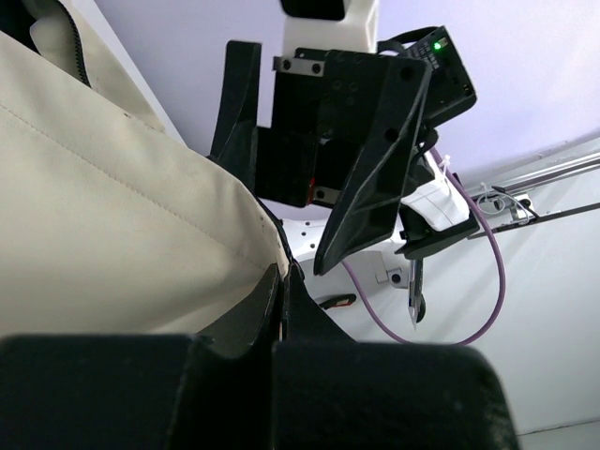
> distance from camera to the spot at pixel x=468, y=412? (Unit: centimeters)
2.9 cm
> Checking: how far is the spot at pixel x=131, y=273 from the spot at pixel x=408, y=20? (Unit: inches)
25.8 in
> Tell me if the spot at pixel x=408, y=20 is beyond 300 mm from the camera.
Yes
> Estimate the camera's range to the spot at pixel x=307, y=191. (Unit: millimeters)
211 mm
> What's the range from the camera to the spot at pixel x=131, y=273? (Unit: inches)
5.6 in
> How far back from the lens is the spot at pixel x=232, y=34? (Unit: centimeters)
61.0 cm
